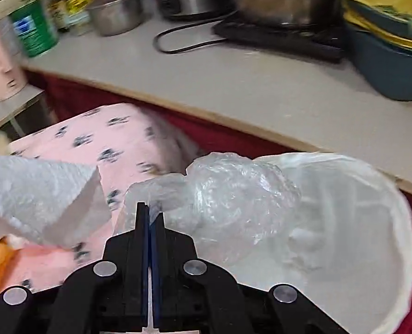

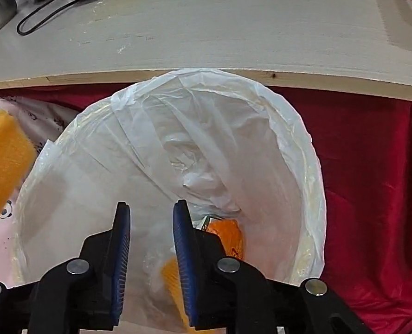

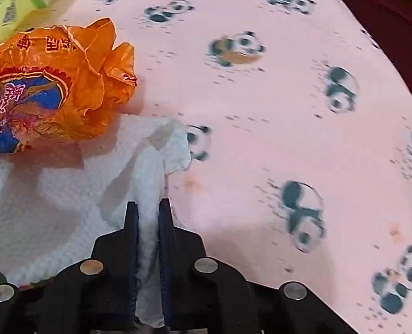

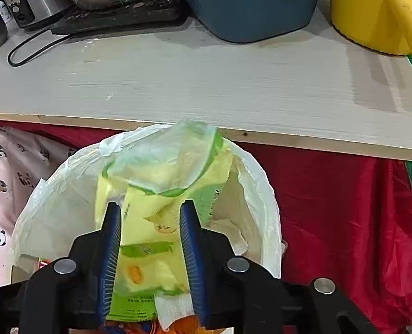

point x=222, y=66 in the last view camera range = 33.8 cm.
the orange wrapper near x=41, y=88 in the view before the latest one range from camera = 11.9 cm.
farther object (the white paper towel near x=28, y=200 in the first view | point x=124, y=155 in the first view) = Point x=124, y=155 in the first view.
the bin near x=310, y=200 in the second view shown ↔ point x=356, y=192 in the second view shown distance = 30.8 cm.
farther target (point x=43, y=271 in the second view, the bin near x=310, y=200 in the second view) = Point x=43, y=271 in the second view.
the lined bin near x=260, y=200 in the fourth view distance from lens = 22.7 cm.
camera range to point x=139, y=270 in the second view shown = 35.2 cm.
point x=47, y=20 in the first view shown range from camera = 78.7 cm.
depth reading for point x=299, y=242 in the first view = 43.1 cm.
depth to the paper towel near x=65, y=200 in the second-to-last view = 12.3 cm.
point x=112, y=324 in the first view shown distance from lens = 6.7 cm.
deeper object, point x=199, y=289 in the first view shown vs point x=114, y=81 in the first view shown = Point x=114, y=81 in the first view shown.
